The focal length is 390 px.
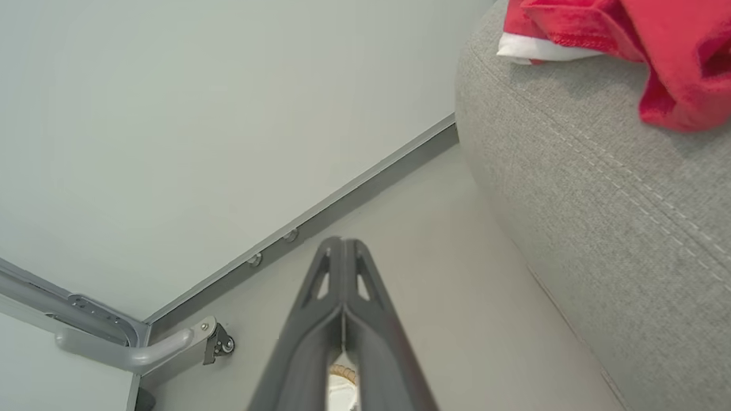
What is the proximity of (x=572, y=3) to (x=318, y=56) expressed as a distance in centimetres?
42.6

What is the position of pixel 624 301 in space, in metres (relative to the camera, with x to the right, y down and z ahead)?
(0.130, 0.048, 0.204)

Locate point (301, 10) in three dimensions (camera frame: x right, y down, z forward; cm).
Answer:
(-8.8, -26.7, 53.2)

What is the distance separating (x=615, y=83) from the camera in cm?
21.5

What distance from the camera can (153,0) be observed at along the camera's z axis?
47.5cm

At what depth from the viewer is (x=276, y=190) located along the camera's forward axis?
70.0 centimetres

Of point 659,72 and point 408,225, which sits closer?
point 659,72

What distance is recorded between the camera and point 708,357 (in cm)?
16.4

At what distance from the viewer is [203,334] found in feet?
2.314

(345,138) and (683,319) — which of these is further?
(345,138)

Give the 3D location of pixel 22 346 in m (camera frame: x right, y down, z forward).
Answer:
(-0.561, 0.231, 0.568)

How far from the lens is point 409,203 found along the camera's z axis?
0.731m

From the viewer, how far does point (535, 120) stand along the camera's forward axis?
0.842 feet

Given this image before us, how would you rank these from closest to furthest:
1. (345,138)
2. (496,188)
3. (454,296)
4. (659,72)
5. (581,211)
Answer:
(659,72) < (581,211) < (496,188) < (454,296) < (345,138)

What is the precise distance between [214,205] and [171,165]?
0.107 metres

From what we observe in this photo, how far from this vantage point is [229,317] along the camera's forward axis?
80.7 centimetres

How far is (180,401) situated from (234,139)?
0.537 m

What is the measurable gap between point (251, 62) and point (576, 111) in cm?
45.7

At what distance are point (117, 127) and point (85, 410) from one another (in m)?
0.483

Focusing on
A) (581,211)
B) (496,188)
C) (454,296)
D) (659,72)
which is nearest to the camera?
(659,72)

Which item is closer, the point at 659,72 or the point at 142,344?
the point at 659,72

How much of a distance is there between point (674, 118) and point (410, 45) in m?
0.479

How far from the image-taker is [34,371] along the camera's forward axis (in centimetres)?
56.6
